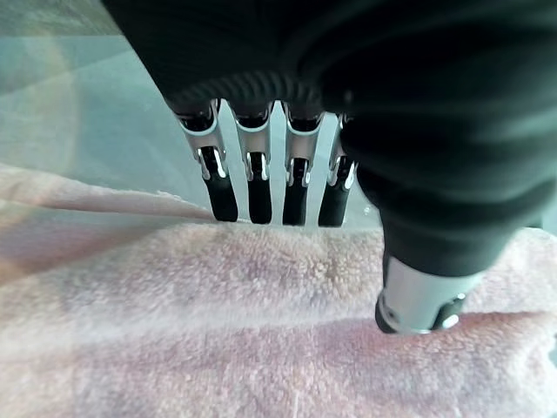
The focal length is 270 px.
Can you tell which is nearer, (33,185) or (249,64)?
(249,64)

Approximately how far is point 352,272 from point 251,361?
5.0 centimetres

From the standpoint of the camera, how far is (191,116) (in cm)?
9.5

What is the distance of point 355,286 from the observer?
0.101m

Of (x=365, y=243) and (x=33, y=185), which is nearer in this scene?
(x=365, y=243)

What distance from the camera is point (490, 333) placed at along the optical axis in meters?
0.104

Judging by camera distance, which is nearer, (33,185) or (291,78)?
(291,78)

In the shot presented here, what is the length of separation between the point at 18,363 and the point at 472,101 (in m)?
0.170

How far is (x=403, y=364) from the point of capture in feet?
0.343

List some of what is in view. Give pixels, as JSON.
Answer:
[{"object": "towel", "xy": [262, 331]}]

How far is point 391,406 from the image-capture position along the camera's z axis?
0.334 feet

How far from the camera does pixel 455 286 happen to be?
8.0 centimetres

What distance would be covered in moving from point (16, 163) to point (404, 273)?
237 millimetres

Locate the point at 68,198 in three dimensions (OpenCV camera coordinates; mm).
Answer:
(-108, -14, 136)

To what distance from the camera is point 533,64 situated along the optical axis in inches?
1.54

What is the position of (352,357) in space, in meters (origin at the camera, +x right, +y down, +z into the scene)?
(0.026, 0.051, 0.106)

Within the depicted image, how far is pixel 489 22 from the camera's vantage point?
0.041 metres

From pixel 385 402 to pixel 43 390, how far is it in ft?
0.436
